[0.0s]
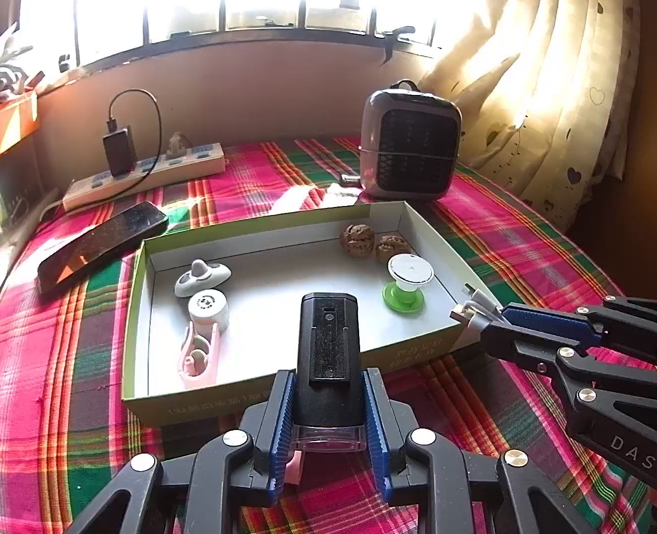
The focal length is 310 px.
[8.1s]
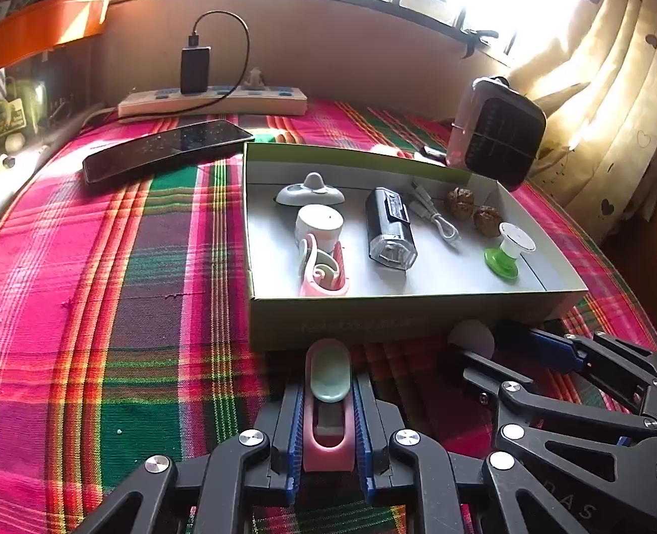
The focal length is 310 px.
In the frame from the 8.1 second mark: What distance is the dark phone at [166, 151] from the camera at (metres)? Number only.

0.227

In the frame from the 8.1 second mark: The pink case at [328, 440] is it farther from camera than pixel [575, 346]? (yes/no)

No.

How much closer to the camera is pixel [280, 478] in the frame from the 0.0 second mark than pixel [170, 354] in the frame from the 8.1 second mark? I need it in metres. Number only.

0.049

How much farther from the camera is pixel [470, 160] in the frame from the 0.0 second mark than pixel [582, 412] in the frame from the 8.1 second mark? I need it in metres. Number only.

0.533

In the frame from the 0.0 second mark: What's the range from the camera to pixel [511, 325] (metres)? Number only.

0.126

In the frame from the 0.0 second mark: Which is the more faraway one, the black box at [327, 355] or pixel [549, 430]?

pixel [549, 430]

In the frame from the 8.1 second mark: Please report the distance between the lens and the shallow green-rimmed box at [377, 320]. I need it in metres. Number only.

0.127

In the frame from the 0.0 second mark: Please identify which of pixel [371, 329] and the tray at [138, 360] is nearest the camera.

tray at [138, 360]

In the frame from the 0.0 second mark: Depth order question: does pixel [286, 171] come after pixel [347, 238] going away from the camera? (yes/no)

Yes.

